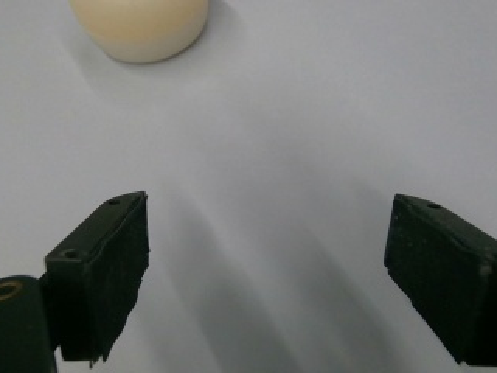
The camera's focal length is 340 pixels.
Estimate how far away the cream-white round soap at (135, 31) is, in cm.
15.8
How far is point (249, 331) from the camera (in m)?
0.116
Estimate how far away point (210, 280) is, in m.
0.124
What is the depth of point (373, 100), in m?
0.152
